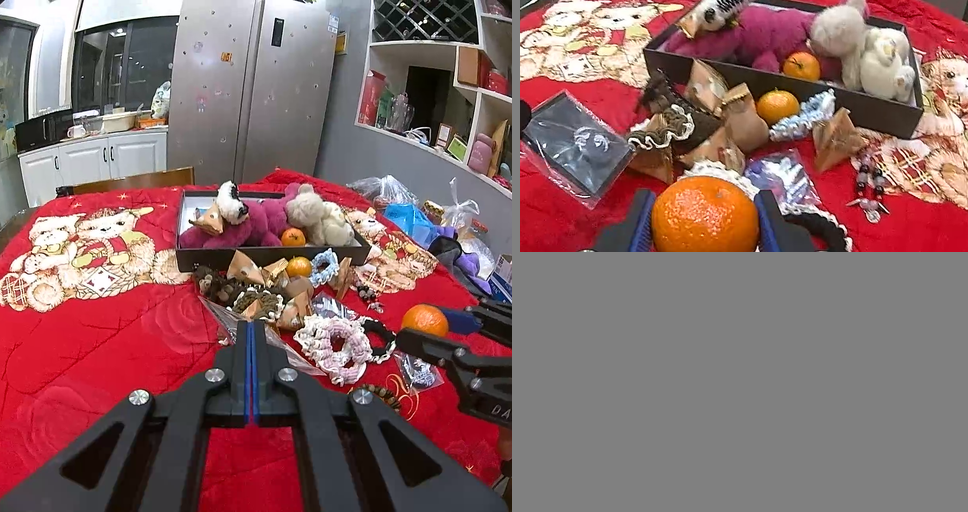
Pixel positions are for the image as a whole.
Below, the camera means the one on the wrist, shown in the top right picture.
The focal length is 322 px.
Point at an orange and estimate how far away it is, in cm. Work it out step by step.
Position in the image: (801, 65)
Opposite edges: (784, 61), (821, 68)
Apparent span = sqrt((821 - 784)**2 + (68 - 61)**2) = 38 px
Real span ~ 4.0 cm
Distance from the camera = focal length * real span / apparent span = 322 * 4.0 / 38 = 33.9 cm
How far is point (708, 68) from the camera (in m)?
0.329
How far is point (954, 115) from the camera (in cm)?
29.7
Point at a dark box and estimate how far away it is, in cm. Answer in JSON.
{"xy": [762, 90], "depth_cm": 32.3}
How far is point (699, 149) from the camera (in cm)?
25.8
